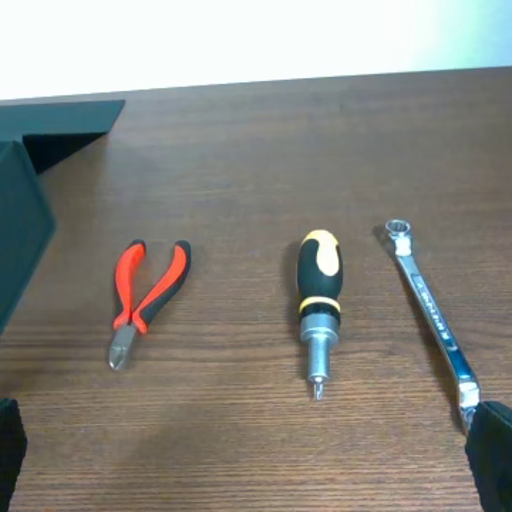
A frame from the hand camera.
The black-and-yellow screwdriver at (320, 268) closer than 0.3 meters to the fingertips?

yes

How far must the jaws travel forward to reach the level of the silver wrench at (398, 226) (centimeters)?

25.9

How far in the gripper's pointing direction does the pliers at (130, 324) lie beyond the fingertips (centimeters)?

17.4

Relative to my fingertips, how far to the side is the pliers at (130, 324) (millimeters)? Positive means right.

-73

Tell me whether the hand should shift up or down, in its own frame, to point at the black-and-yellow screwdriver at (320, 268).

down

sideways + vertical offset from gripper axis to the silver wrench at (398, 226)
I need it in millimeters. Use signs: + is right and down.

116, 56

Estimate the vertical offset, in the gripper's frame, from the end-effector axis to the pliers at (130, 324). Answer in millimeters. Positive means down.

90

